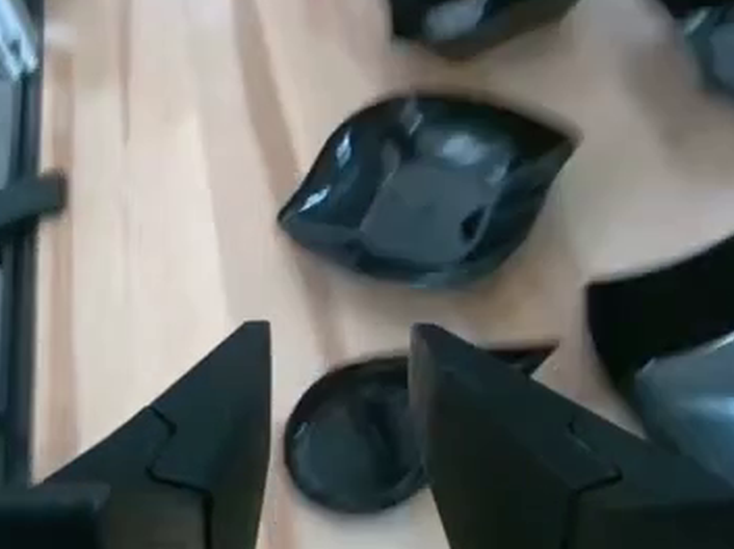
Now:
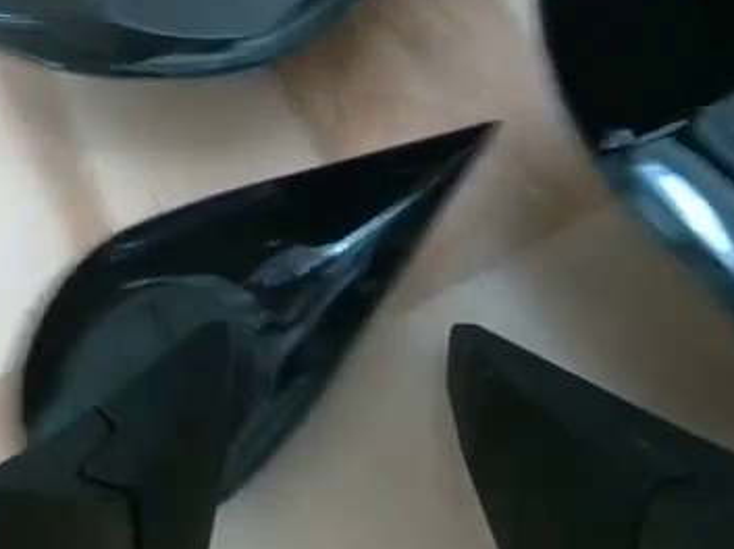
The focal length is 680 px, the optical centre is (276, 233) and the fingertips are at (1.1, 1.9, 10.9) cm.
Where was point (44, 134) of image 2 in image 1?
[315, 295]
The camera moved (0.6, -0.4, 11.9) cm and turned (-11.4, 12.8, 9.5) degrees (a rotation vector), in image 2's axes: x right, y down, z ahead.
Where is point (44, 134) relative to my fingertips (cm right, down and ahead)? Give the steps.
In image 1: (315, 295)
Lens distortion: small
Without the rotation = (315, 295) rotated by (11.4, -12.8, -9.5) degrees = (161, 165)
Parallax in x = 161 - 44 = 117 px
Pixels from centre = 161 - 276 = -115 px
Depth = (focal length · move right - pixels from centre · move ahead) / parallax = (680 · 0.6 - (-115) · 11.9) / 117 = (408 - (-1368.5)) / 117 = 1776.5 / 117 = 15.2 cm
Right of the camera = (x - centre x) · depth / focal length = (44 - 276) · 15.2 / 680 = -5.2 cm
Down from the camera = (y - centre y) · depth / focal length = (134 - 233) · 15.2 / 680 = -2.2 cm
Offset = (right, down, depth) - fingertips = (-5.2, -2.2, 15.2) - (1.1, 1.9, 10.9) = (-6.3, -4.1, 4.3) cm
Would the fingertips close on that exact spot? no
